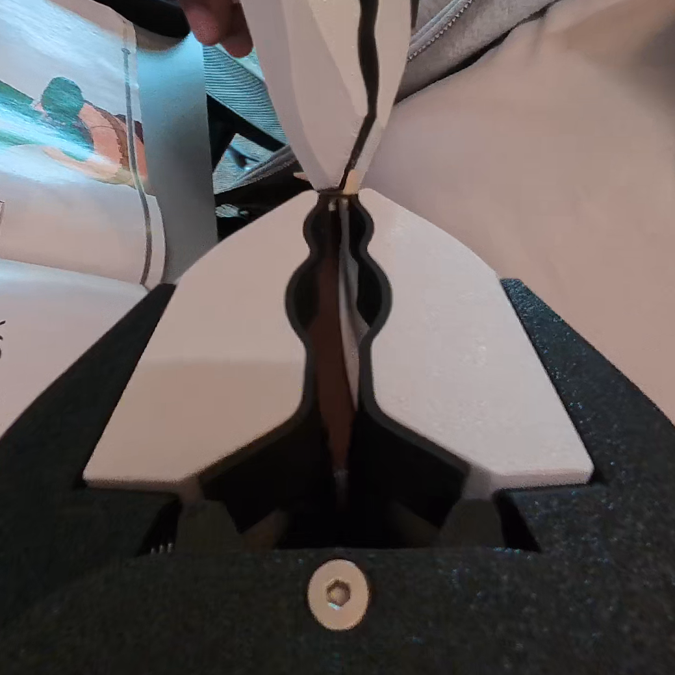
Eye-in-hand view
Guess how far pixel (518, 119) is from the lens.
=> Somewhere near 20.0 centimeters.
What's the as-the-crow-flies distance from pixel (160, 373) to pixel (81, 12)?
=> ~27.4 centimeters
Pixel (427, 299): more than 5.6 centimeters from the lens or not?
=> Yes
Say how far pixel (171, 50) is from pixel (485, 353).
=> Around 30.5 centimeters, point to point.
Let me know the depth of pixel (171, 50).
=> The camera is 29.5 centimeters from pixel (171, 50).
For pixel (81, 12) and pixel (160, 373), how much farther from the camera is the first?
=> Pixel (81, 12) is farther by 17.3 centimeters.
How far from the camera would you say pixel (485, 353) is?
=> Depth: 8.2 centimeters.
